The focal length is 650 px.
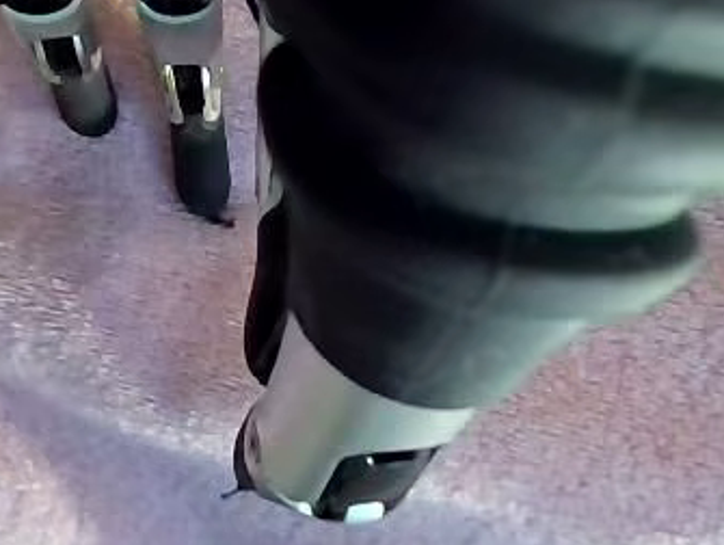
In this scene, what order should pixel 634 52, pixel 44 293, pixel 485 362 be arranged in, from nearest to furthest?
1. pixel 634 52
2. pixel 485 362
3. pixel 44 293

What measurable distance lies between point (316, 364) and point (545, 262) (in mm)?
32

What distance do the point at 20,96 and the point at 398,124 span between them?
0.146 meters

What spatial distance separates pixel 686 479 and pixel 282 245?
0.444 feet

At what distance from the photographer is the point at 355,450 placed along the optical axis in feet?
0.306

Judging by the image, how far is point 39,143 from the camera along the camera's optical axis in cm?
16.8

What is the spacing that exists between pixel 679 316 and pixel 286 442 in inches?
5.12

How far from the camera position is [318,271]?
0.239 ft

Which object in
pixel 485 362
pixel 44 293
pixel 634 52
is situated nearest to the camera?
pixel 634 52

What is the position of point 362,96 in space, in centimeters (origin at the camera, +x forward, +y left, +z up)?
(6.2, 0.0, 1.7)

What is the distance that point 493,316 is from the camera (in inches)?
2.83

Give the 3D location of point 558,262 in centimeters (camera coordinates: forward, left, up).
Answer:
(6.7, -1.9, 0.1)

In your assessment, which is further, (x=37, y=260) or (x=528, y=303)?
(x=37, y=260)

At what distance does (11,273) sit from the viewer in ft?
0.529

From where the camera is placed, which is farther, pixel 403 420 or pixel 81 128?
pixel 81 128

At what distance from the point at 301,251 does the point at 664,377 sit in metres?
0.141

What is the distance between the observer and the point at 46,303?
0.162 metres

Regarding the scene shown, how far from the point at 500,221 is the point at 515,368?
2.2 centimetres

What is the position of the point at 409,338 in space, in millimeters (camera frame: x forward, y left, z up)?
(75, -5, -7)

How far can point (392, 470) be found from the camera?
0.098 metres

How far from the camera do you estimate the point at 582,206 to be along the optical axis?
6.3cm

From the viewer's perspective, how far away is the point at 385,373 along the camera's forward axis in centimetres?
8.0

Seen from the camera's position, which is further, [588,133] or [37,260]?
[37,260]
